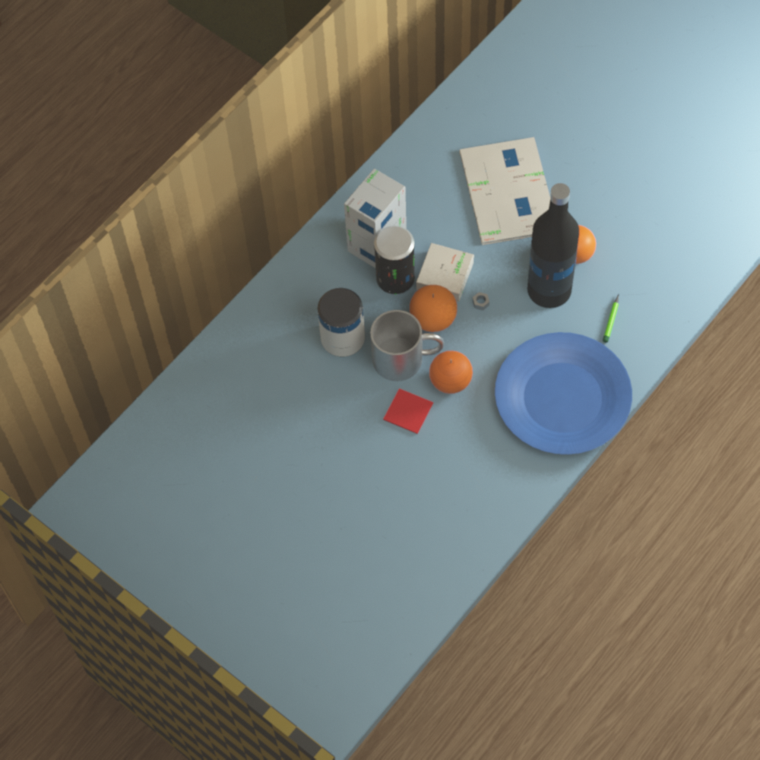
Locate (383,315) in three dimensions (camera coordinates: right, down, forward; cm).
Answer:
(0.6, -10.5, 295.8)

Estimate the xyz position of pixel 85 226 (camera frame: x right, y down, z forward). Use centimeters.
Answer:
(-66.4, -34.7, 408.1)

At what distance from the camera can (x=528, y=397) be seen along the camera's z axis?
297.8 centimetres

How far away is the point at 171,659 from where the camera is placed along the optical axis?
110.30 inches

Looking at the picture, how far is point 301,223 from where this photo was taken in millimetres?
3592

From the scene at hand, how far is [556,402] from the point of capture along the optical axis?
2973mm

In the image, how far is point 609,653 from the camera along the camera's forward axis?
11.764ft

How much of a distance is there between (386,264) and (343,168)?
2.160 feet

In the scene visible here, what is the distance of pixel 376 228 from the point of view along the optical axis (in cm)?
299.0

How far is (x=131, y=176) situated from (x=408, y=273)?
1.299 m

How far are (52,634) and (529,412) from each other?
1.213m

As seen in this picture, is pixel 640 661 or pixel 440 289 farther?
pixel 640 661

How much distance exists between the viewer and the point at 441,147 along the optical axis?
3.217m

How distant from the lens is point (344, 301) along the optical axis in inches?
116.14

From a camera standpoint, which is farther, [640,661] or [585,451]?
[640,661]

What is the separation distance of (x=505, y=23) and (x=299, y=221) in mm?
574

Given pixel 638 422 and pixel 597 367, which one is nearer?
pixel 597 367
